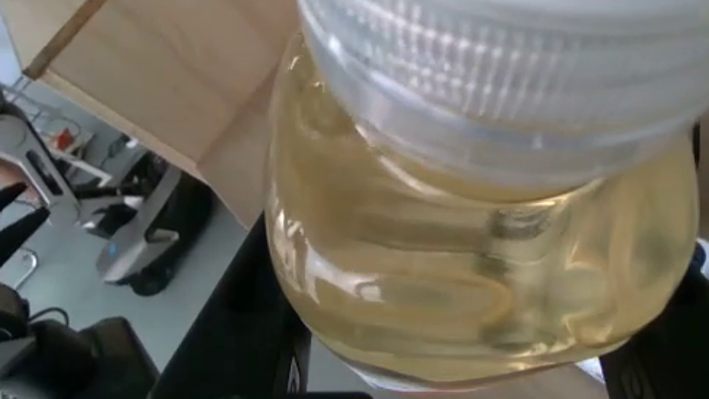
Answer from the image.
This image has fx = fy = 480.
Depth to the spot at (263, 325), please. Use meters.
Maybe 0.08 m.

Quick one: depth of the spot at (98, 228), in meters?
2.02 m from the camera.

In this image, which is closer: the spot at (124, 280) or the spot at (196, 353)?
That would be the spot at (196, 353).

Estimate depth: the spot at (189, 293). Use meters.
Approximately 1.83 m.

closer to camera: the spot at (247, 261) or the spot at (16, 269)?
The spot at (247, 261) is in front.

